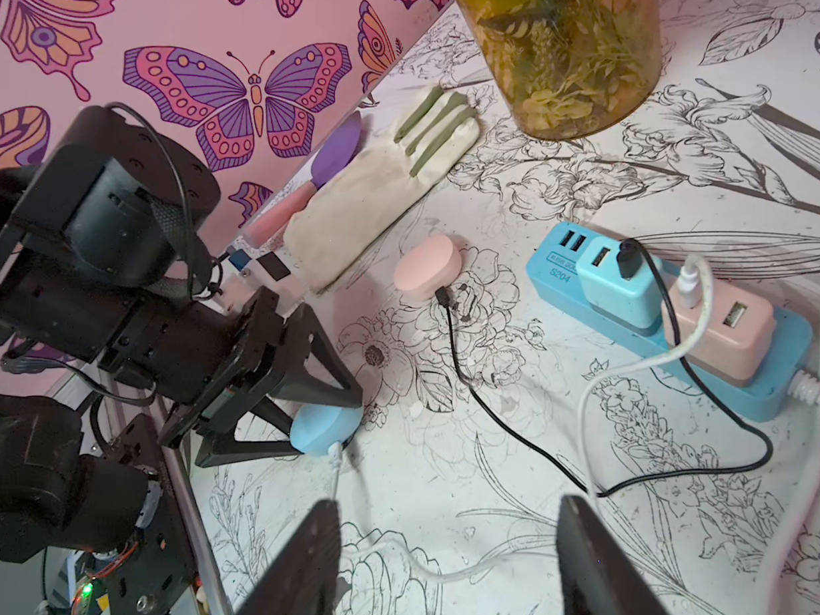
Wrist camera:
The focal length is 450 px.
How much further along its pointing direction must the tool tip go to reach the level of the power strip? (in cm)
About 21.7 cm.
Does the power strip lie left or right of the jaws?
Right.
